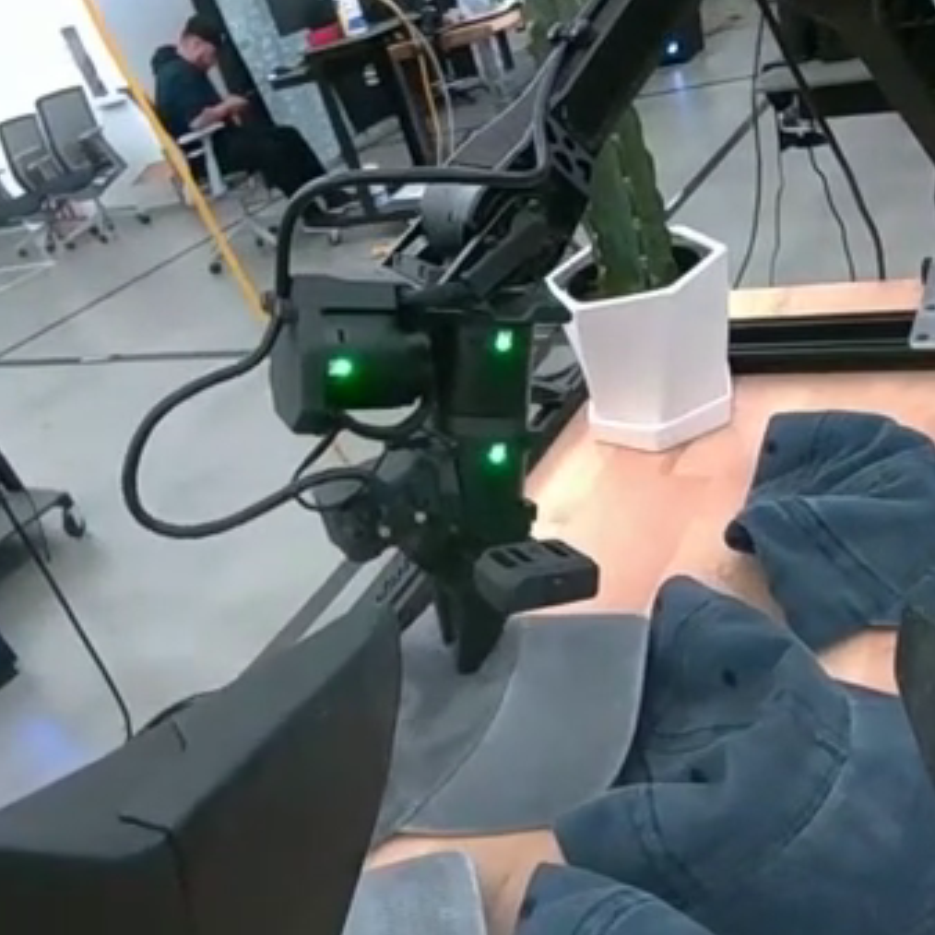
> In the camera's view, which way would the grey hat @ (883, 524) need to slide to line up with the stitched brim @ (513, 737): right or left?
Left.
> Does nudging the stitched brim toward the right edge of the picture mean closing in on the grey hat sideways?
Yes.
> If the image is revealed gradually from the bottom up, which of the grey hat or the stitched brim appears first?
The stitched brim.
